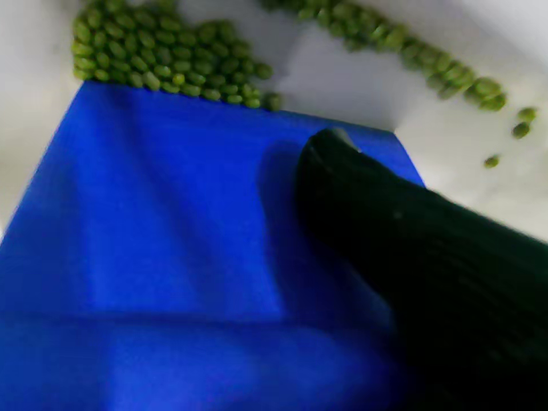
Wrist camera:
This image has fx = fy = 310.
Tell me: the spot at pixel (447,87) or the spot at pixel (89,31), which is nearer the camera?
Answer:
spot at pixel (89,31)
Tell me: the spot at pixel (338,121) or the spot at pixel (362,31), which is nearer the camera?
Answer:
spot at pixel (362,31)
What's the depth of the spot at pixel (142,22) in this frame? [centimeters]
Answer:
9.1
